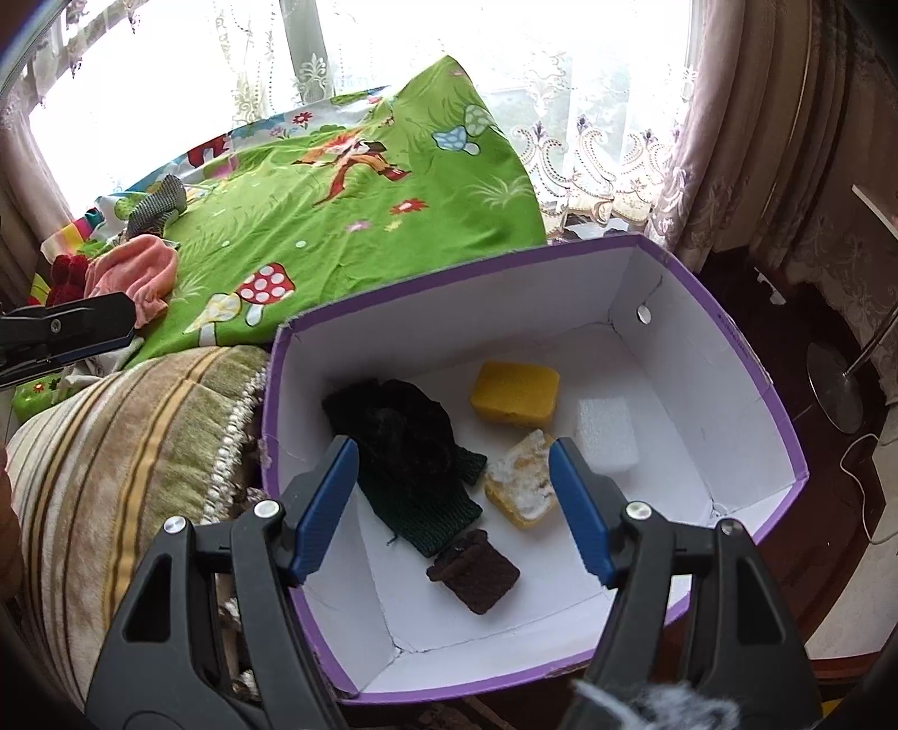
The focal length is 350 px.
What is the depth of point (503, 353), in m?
0.33
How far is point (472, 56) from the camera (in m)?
0.55
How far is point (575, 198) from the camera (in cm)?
95.4
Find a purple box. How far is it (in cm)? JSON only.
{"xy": [746, 359], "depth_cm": 17.9}
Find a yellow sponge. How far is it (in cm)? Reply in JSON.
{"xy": [516, 393], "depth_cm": 26.8}
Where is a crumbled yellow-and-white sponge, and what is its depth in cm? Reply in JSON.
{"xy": [521, 478], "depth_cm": 23.2}
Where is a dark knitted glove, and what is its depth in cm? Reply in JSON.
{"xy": [415, 449], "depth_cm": 23.6}
